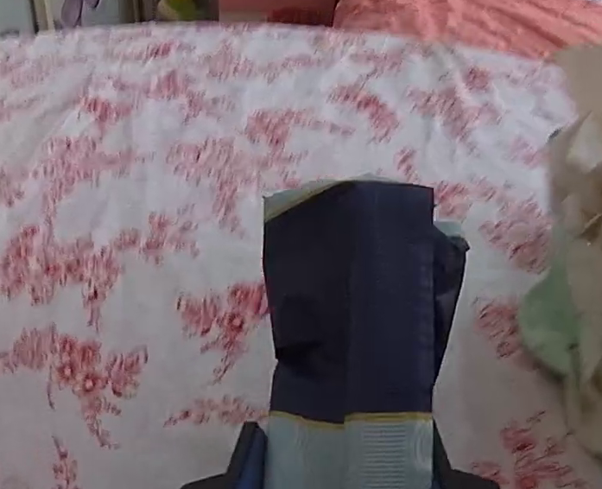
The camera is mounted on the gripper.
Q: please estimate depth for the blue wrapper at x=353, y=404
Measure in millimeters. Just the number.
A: 99
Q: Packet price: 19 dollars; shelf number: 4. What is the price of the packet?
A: The packet costs 19 dollars.
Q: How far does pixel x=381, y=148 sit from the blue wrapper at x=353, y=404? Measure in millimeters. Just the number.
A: 195
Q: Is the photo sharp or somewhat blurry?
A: The photo is somewhat soft and blurry.
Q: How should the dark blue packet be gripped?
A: Gently, to avoid crushing it
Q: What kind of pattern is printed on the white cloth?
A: Floral
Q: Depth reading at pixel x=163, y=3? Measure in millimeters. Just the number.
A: 1954
